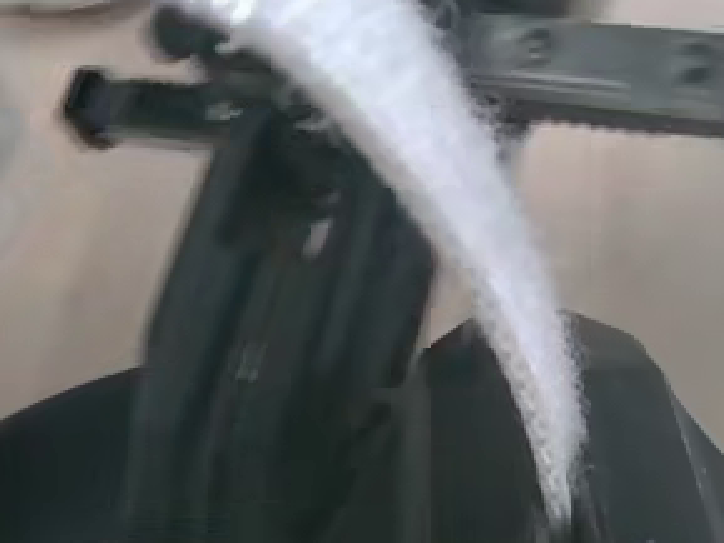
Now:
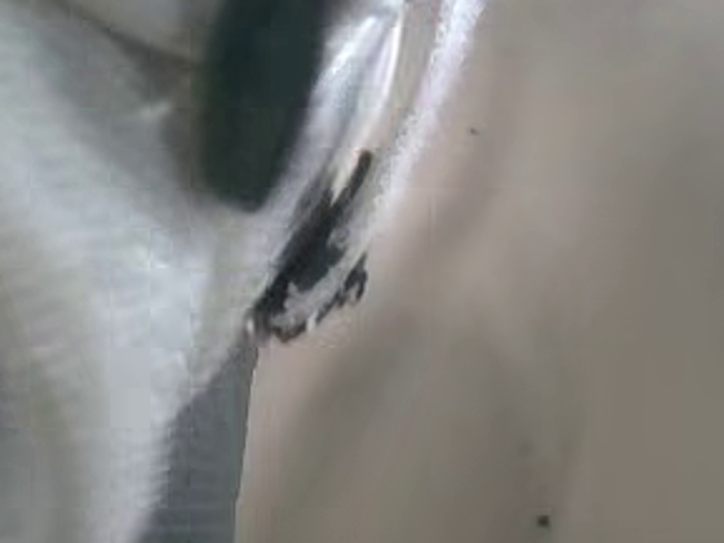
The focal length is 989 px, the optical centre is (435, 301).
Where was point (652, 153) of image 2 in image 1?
[720, 443]
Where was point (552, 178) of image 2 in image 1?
out of view
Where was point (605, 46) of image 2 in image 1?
[622, 321]
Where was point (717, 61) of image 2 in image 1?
out of view
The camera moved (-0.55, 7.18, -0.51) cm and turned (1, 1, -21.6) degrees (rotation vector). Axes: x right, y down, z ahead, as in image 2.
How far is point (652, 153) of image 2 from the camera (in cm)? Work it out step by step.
Match in image 1: (720, 443)
Lens distortion: small
Without the rotation = (720, 443) rotated by (-1, -1, 21.6) degrees = (627, 551)
Disparity in y = 551 - 153 = 398 px
Pixels from centre = 551 - 301 = 250 px
Depth = (focal length * move down - pixels from centre * move ahead) / disparity = (989 * 7.18 - 250 * (-0.51)) / 398 = (7101.02 - (-127.5)) / 398 = 7228.52 / 398 = 18.2 cm
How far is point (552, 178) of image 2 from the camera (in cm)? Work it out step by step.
Match in image 1: out of view, so can't triangulate
Estimated depth ≈ 16.2 cm
